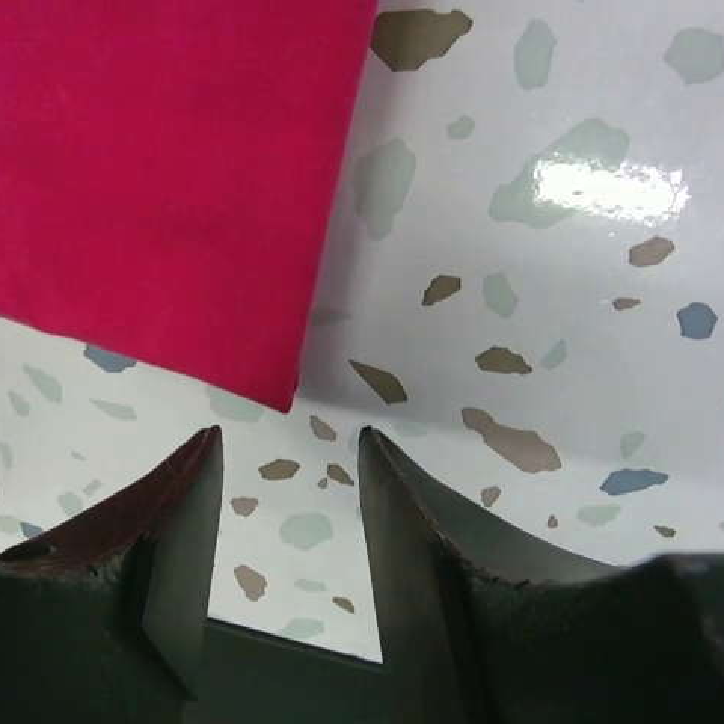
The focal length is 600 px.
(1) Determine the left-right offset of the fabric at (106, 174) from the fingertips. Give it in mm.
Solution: Left by 41 millimetres
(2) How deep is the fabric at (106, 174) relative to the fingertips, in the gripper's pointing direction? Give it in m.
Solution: 0.038 metres
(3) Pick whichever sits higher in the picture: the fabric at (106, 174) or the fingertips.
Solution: The fabric at (106, 174)
